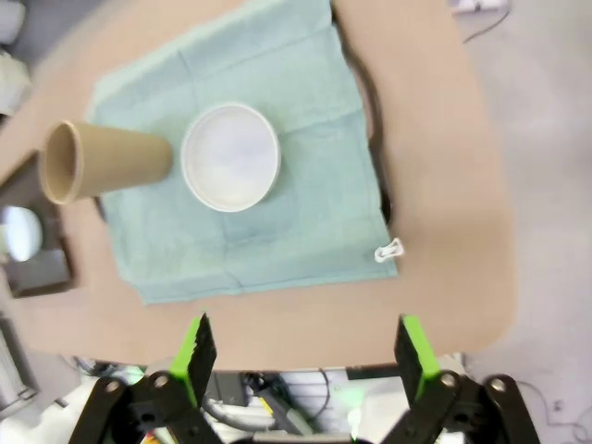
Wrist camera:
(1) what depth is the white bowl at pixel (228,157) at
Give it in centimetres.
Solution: 37.1
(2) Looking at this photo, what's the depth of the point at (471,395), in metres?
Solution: 0.087
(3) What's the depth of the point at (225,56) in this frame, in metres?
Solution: 0.360
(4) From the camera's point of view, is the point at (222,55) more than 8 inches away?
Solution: yes
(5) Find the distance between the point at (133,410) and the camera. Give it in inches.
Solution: 3.4
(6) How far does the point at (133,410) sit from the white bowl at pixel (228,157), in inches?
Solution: 12.5
